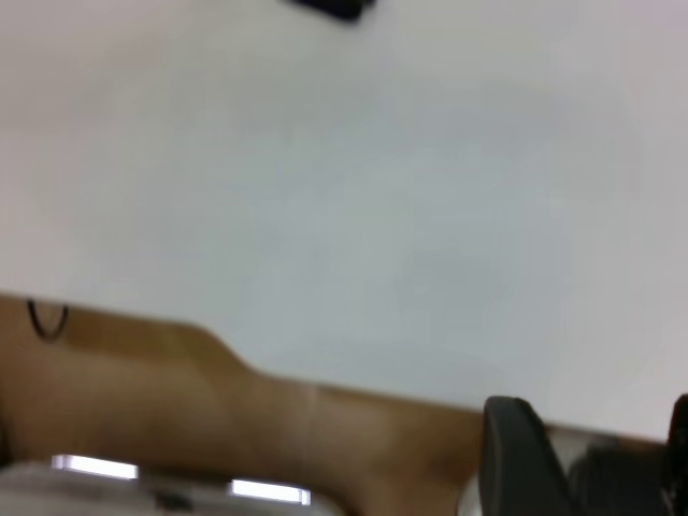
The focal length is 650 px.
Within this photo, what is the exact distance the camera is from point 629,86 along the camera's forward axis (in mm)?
453

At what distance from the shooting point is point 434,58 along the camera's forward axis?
1.512 feet

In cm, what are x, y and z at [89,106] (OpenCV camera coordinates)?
(-17.5, -11.1, 46.5)

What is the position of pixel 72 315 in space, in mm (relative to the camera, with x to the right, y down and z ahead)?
(-194, 38, 483)

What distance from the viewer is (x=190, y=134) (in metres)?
0.460

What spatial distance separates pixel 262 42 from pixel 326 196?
0.399ft

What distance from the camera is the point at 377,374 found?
16.80 inches

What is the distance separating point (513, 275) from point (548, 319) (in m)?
0.036

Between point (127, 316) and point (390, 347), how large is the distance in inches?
7.32

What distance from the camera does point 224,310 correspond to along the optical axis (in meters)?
0.438

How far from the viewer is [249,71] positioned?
465 mm

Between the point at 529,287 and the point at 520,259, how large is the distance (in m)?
0.019

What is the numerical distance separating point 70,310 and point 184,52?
20.3 centimetres

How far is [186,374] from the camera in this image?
1.630 feet

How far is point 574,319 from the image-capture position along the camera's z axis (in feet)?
1.405

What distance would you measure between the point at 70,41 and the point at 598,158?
379 mm

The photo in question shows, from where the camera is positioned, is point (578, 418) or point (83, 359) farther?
point (83, 359)

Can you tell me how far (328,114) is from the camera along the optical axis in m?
0.458

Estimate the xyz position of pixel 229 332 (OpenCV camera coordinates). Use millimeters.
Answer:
(-72, 46, 435)

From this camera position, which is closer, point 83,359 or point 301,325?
point 301,325
